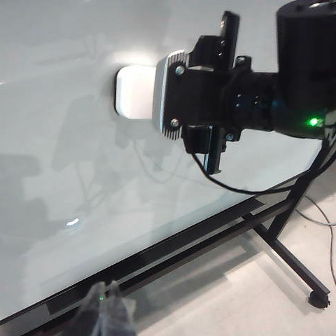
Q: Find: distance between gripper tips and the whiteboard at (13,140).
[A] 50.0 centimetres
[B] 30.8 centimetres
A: [B]
